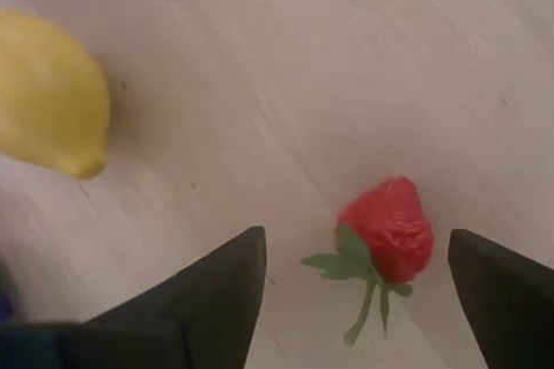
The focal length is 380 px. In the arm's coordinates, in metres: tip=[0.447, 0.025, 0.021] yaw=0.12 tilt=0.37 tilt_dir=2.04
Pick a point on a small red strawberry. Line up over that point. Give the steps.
Small red strawberry: pixel (386, 229)
Going straight down, the gripper lands at: (365, 248)
Offset right in the picture ≈ 0.006 m
Offset up in the picture ≈ 0.005 m
Picture right, in the arm's axes = (cos(yaw), sin(yaw)) = (cos(0.12), sin(0.12)) = (0.993, 0.120)
Picture up, in the arm's axes = (-sin(yaw), cos(yaw)) = (-0.120, 0.993)
Move = offset right * picture right + offset up * picture up = 0.006 * (0.993, 0.120) + 0.005 * (-0.120, 0.993) = (0.005, 0.006) m
New position = tip + move = (0.447, 0.025) + (0.005, 0.006) = (0.452, 0.031) m
Length of the move = sqrt(0.005^2 + 0.006^2) = 0.008 m
Lined up to begin with (within 0.02 m)? 0.008 < 0.02, so yes
